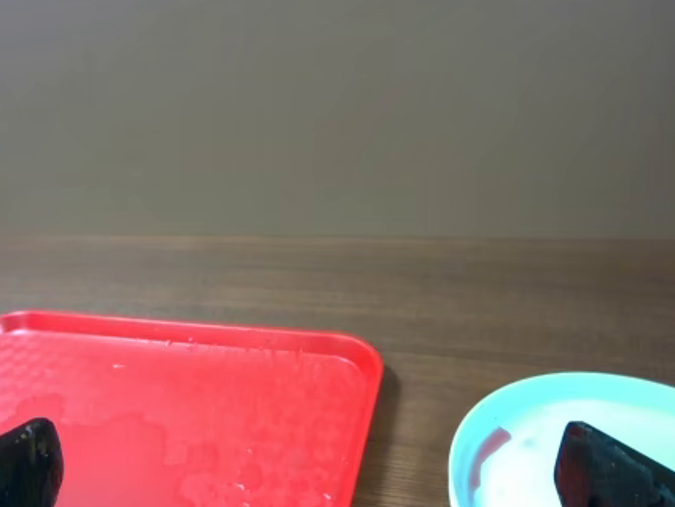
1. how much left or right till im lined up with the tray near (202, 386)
8.5 cm to the left
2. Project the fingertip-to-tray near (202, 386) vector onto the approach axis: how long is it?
Roughly 25.4 cm
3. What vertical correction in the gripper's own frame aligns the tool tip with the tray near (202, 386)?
19.1 cm down
